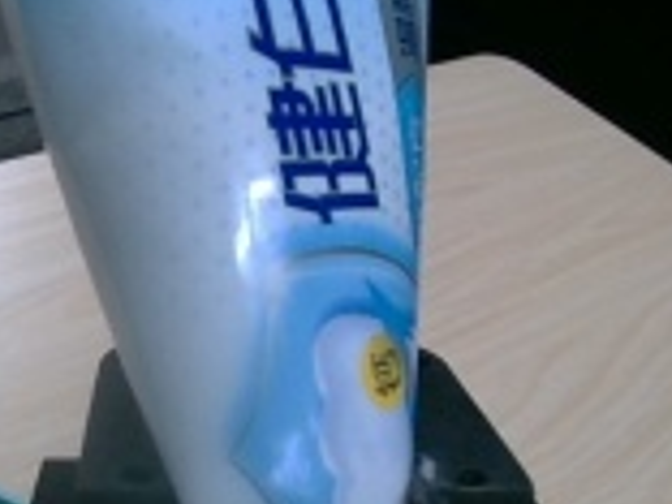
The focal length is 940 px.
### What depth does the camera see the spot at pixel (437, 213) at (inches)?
20.7

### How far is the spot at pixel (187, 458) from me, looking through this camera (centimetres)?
7.9

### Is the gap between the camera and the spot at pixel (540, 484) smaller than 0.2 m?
No

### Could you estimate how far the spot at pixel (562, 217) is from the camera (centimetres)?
55.3

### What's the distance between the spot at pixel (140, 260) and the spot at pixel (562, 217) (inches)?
19.4

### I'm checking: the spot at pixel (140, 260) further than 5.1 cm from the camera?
Yes

